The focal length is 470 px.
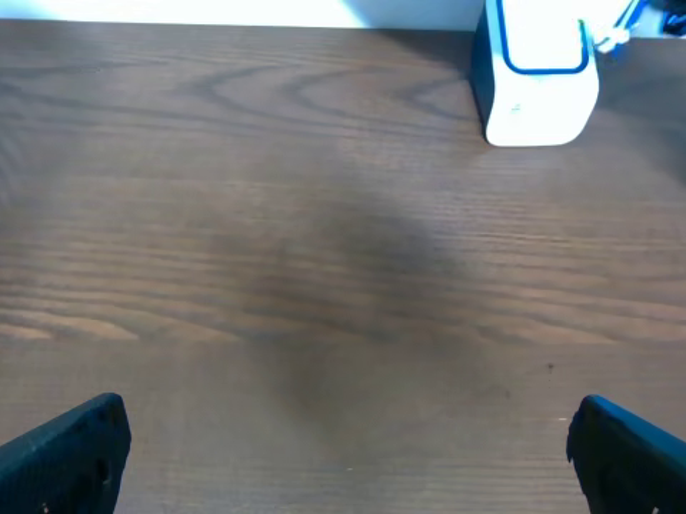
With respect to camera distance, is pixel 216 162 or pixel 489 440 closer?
pixel 489 440

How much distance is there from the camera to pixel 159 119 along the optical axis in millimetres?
427

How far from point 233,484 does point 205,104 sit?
329 mm

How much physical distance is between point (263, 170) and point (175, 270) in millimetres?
115

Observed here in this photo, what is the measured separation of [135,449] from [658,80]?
578 millimetres

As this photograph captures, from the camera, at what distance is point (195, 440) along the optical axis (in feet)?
0.961

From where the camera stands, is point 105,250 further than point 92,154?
No

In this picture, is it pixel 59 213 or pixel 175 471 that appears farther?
pixel 59 213

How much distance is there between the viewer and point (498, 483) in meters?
0.285

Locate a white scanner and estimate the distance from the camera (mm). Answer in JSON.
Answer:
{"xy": [536, 70], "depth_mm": 377}

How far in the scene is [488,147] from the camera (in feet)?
1.380

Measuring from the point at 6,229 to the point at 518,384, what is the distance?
0.403m

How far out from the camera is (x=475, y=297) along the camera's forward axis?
347 millimetres

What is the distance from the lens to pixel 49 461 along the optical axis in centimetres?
7.6

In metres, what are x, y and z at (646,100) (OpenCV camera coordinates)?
(0.304, -0.157, 0.459)

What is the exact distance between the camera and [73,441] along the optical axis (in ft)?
0.271

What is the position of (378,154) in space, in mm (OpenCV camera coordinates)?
(31, -91, 413)

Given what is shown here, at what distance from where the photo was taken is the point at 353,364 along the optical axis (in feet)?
1.048
